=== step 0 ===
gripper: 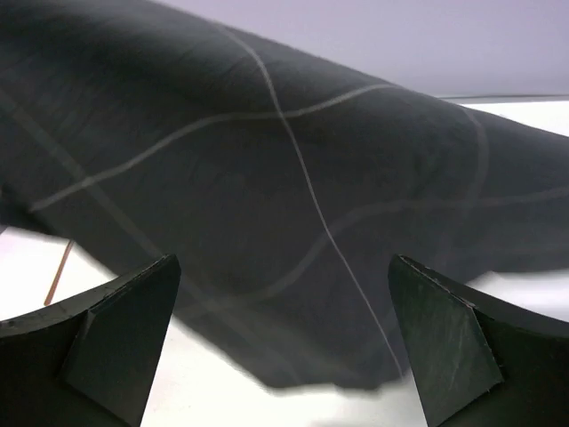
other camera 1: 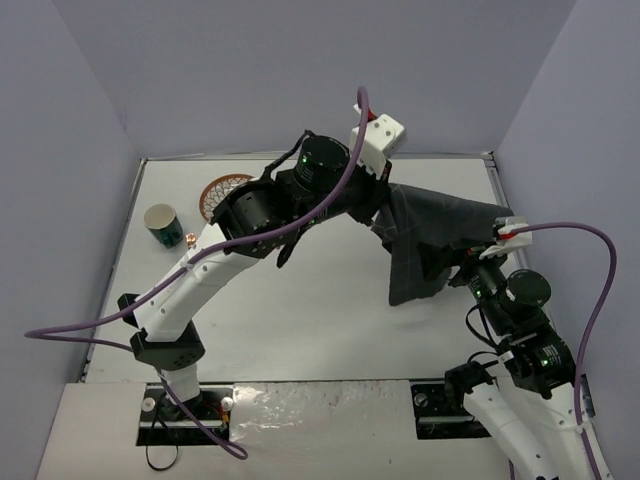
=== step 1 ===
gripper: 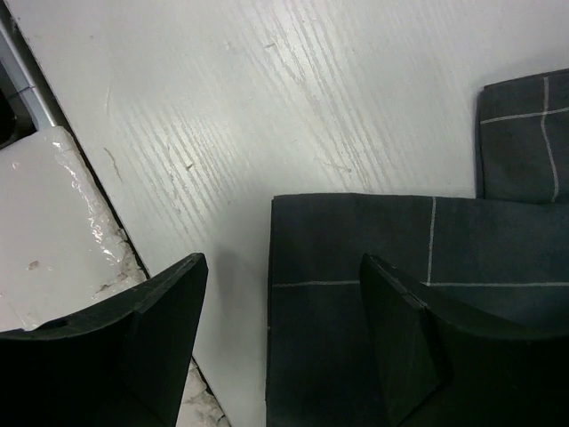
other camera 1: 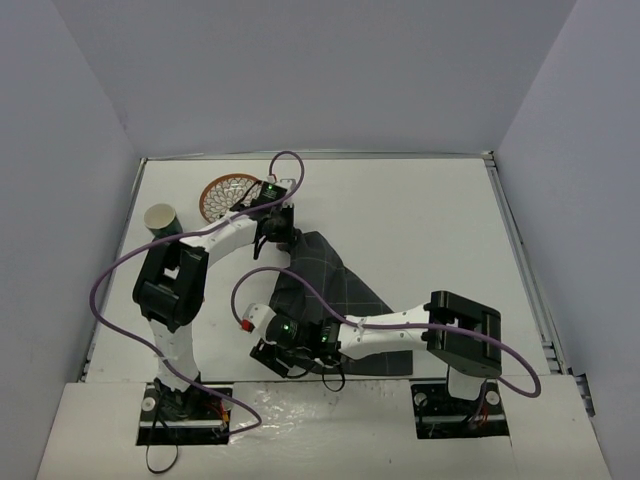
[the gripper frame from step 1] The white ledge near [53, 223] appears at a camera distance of 0.163 m.
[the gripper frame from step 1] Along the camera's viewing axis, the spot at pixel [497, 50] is 0.156 m out.
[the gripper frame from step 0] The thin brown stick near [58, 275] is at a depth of 0.624 m.
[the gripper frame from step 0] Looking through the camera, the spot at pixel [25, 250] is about 0.687 m away.
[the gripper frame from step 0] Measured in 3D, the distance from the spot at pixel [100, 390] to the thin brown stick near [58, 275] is 0.646 m.
